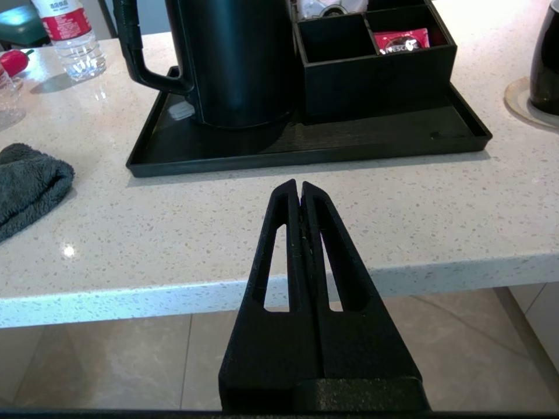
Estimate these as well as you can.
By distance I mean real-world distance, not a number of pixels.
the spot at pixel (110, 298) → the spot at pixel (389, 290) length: 22 centimetres
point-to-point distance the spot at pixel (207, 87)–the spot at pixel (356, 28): 20 centimetres
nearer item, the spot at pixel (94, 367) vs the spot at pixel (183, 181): The spot at pixel (183, 181)
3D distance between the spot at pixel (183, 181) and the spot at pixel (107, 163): 10 centimetres
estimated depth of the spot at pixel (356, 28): 46 centimetres
